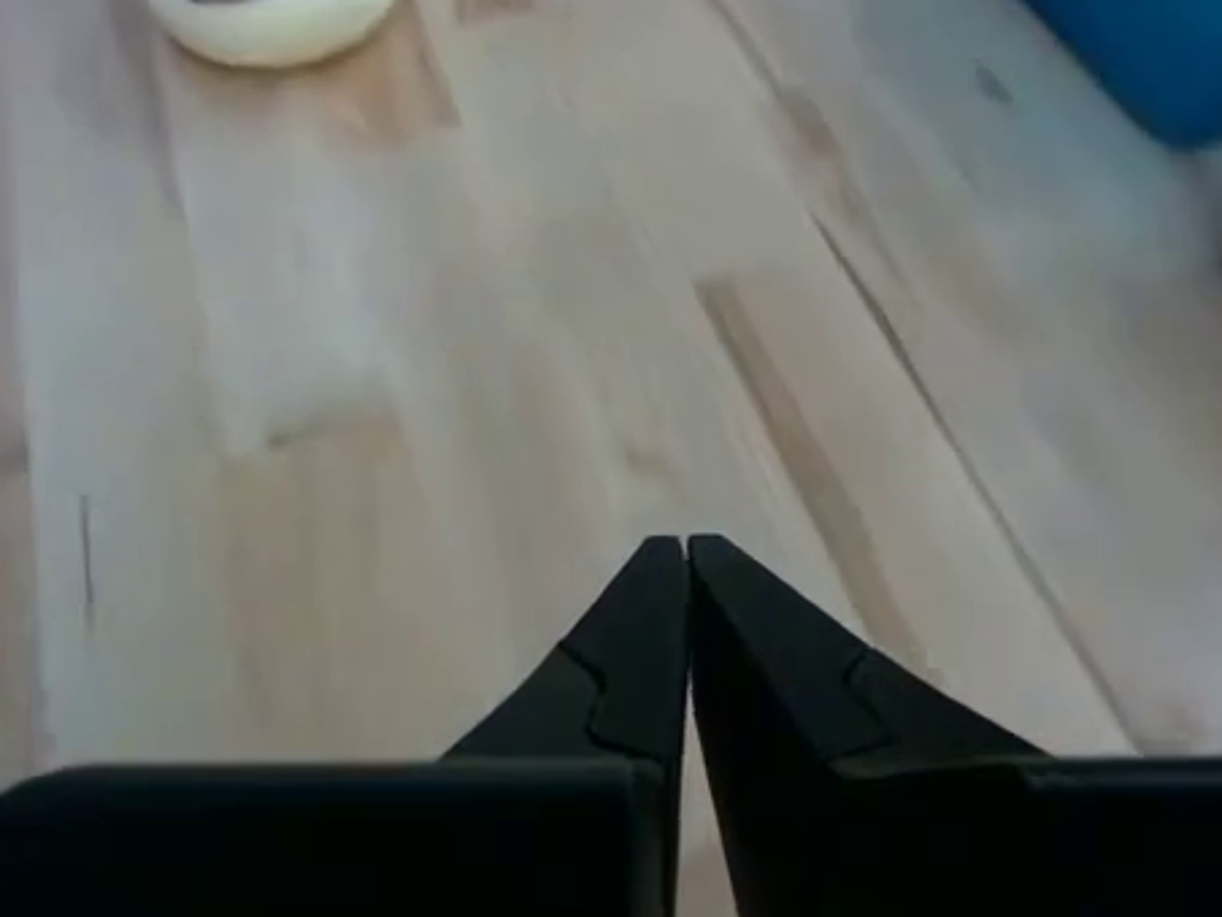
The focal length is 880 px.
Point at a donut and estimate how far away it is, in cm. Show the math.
Pixel: (266, 12)
Opposite edges: (150, 10), (387, 10)
Size in pixels = 387 - 150 = 237 px
Physical size ≈ 7.1 cm
Depth = focal length * physical size / size in pixels = 880 * 7.1 / 237 = 26.4 cm
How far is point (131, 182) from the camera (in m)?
0.259
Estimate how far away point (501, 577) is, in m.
0.206
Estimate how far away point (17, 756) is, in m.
0.184
